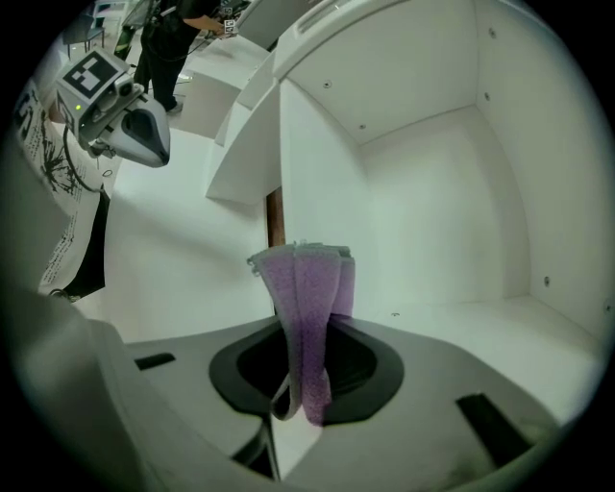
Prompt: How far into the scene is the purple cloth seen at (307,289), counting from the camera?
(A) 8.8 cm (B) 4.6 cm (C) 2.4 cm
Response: A

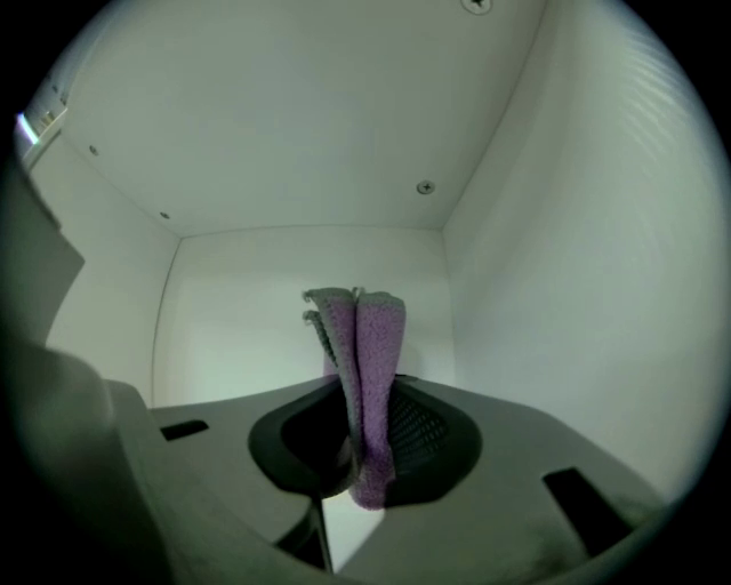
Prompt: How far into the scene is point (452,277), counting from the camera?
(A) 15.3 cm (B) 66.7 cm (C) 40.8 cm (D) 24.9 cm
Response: A

